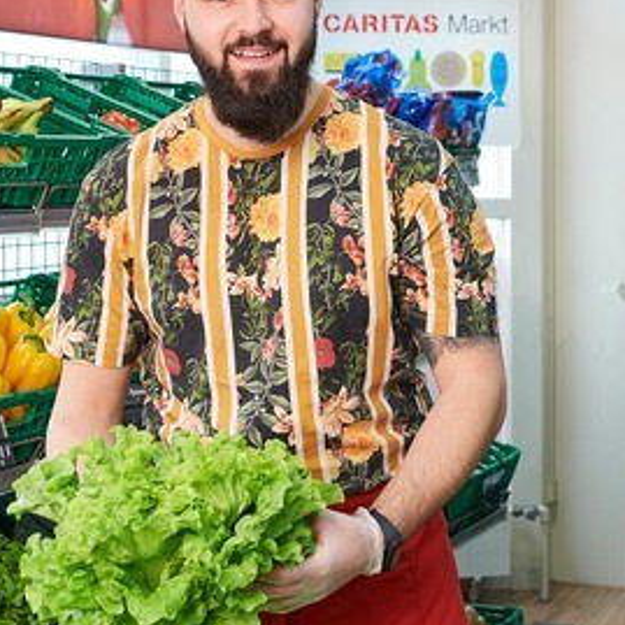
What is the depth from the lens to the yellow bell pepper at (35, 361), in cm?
337.7
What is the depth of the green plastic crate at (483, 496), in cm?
471.1
